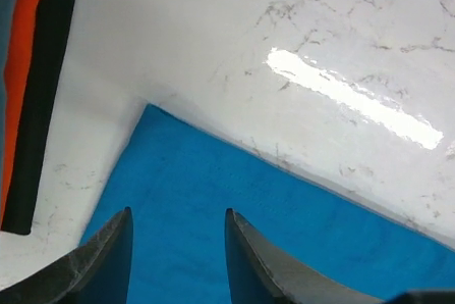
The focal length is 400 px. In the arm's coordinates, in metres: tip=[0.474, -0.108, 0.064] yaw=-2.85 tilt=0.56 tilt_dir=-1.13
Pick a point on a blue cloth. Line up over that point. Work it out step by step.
Blue cloth: at (178, 176)
Spot straight below the gripper: (186, 178)
Offset right in the picture ≈ -0.004 m
Offset up in the picture ≈ 0.000 m
Picture right, in the arm's axes = (cos(yaw), sin(yaw)) = (cos(-2.85), sin(-2.85)) = (-0.958, -0.287)
Picture up, in the arm's axes = (-sin(yaw), cos(yaw)) = (0.287, -0.958)
Move = offset right × picture right + offset up × picture up = -0.004 × (-0.958, -0.287) + 0.000 × (0.287, -0.958) = (0.004, 0.001) m
New position = tip + move = (0.474, -0.108) + (0.004, 0.001) = (0.478, -0.107) m
Length of the move = √(0.004² + 0.001²) = 0.004 m
Lined up before the move (within 0.02 m)? 0.004 < 0.02, so yes
